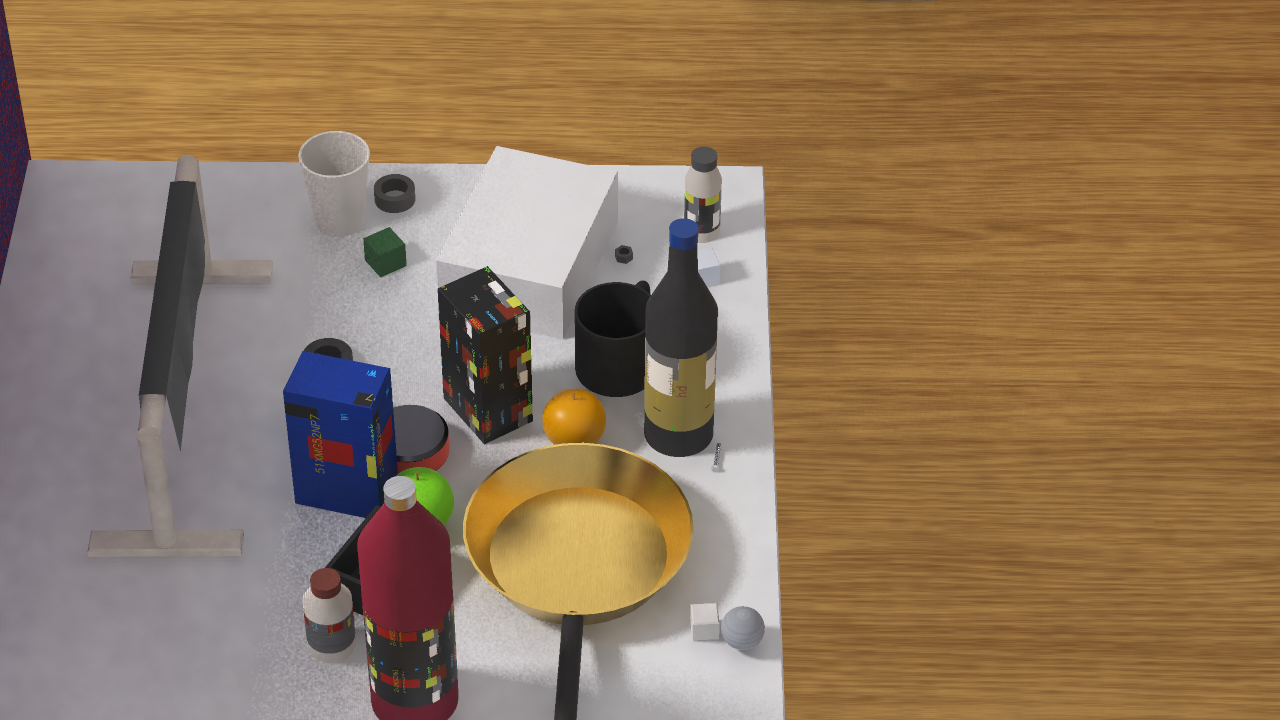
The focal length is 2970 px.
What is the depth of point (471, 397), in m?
3.21
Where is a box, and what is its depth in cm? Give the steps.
Location: (535, 232)
Edge pixels: (467, 201), (598, 262)
Span in pixels = √((598 − 467)² + (262 − 201)²) = 145 px
Real span ≈ 16.5 cm
Distance from the camera = focal length × real span / span in pixels = 2970 × 16.5 / 145 = 338.0 cm
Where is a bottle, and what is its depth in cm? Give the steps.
Location: (329, 617)
Edge pixels: (304, 617), (352, 613)
Span in pixels = √((352 − 304)² + (617 − 613)²) = 48 px
Real span ≈ 4.9 cm
Distance from the camera = focal length × real span / span in pixels = 2970 × 4.9 / 48 = 303.2 cm
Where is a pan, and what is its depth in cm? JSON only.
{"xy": [577, 540], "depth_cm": 313.1}
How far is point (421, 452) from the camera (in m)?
3.18
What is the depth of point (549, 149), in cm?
501.8
